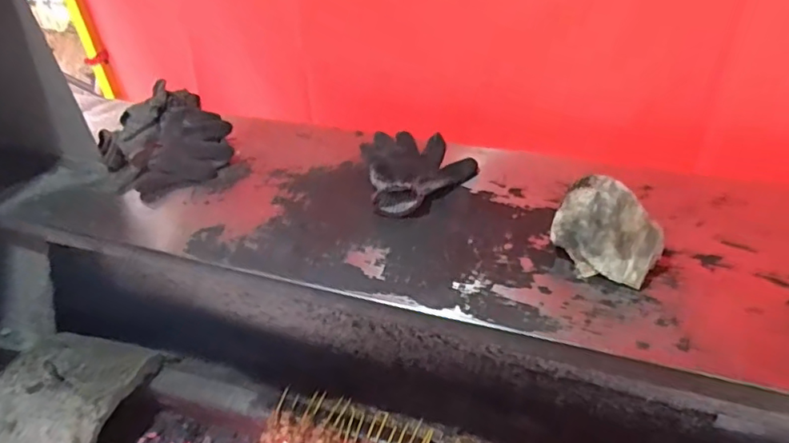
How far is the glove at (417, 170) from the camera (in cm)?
80.2
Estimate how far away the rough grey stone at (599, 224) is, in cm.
63.1
